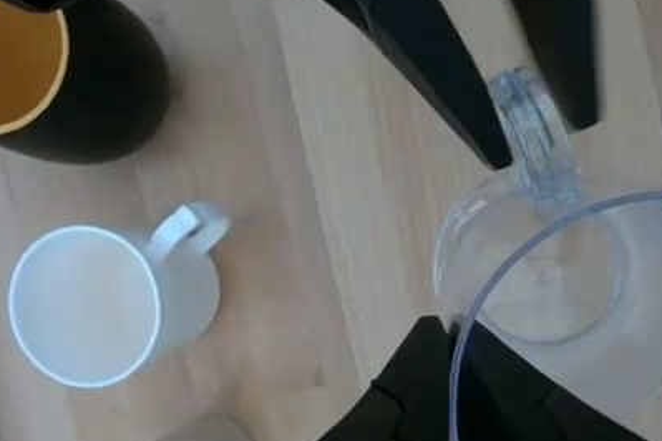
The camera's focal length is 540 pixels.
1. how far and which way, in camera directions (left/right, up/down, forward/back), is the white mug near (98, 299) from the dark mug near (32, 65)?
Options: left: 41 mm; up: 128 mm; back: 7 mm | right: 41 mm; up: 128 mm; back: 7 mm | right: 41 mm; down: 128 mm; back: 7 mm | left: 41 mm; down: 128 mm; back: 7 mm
right: 41 mm; down: 128 mm; back: 7 mm
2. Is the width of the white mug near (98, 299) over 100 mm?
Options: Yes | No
No
